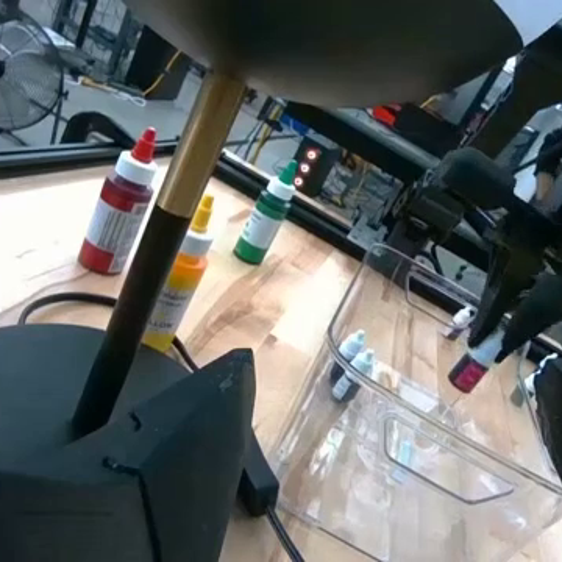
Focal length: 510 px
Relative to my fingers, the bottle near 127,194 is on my left.
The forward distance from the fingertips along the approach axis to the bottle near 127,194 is 295 mm.
